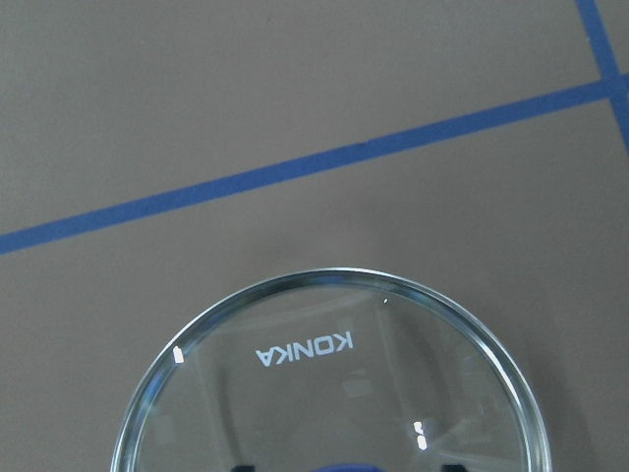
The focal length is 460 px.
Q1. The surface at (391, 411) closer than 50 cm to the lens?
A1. yes

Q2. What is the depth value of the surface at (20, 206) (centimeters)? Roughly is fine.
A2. 24 cm

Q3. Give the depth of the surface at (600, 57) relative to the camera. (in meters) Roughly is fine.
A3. 0.24 m

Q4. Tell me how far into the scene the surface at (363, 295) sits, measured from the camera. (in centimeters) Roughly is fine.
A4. 22 cm

